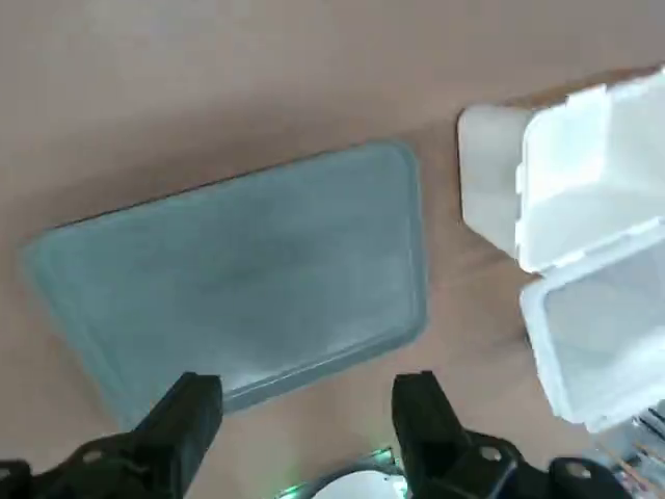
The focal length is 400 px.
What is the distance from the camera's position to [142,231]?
34.0 centimetres

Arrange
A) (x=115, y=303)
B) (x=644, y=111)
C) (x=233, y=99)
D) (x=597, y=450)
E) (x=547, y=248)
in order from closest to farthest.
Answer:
(x=233, y=99) → (x=115, y=303) → (x=547, y=248) → (x=644, y=111) → (x=597, y=450)

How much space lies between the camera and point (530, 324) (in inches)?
15.24

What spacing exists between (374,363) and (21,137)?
1.359ft

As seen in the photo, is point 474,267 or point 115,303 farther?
point 474,267

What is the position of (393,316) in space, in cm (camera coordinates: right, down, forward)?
(6.8, 7.4, 47.6)

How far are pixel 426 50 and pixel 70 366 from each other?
44.2cm

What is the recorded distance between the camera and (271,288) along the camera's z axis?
15.92 inches

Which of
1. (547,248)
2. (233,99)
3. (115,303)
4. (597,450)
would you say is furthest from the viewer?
(597,450)

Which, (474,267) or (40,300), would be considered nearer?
(40,300)

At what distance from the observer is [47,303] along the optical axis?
33.9 cm

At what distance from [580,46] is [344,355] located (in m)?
0.421

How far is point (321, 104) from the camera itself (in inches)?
13.93

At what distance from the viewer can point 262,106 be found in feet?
1.109

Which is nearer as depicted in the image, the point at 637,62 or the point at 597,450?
the point at 637,62

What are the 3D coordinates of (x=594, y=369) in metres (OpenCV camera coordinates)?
(0.307, 0.137, 0.471)

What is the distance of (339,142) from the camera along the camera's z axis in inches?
14.69

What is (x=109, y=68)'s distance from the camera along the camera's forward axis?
0.292 metres

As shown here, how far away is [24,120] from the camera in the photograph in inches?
11.33

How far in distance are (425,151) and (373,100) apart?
0.255ft

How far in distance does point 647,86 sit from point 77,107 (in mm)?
436

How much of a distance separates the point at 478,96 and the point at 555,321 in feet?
1.045

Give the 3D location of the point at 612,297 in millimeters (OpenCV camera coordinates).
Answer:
(355, 57, 512)
